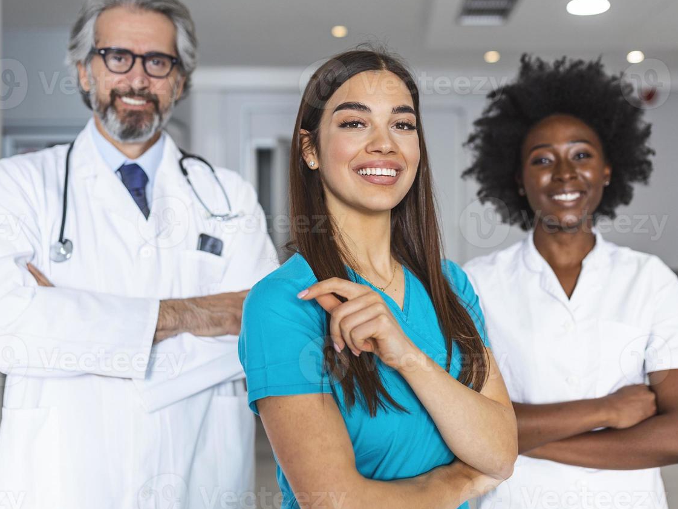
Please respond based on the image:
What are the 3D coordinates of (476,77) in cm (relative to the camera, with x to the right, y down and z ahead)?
(121, -157, 625)

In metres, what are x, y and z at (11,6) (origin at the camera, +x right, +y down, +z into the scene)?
(-2.02, -1.53, 4.45)

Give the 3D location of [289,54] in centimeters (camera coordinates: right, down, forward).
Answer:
(-40, -160, 570)

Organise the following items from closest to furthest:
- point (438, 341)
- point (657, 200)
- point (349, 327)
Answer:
point (349, 327) < point (438, 341) < point (657, 200)

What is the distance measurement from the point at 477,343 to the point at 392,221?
0.28 meters

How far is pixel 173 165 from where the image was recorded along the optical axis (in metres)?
1.93

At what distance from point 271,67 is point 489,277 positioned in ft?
16.0

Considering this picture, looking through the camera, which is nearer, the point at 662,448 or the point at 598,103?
the point at 662,448

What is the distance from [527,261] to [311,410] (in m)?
0.91

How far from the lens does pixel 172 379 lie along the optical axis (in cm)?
169

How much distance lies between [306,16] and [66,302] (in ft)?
11.3

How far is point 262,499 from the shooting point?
157 inches

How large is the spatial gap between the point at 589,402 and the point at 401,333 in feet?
2.35

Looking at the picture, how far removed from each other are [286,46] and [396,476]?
15.7 feet

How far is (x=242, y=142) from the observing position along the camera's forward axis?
255 inches

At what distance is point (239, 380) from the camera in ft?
5.98

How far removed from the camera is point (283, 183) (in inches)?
249

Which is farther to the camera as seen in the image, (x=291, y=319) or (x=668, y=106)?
(x=668, y=106)

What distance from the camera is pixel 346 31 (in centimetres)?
497

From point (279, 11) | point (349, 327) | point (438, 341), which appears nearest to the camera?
point (349, 327)

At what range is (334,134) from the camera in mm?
1167

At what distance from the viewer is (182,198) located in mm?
1883
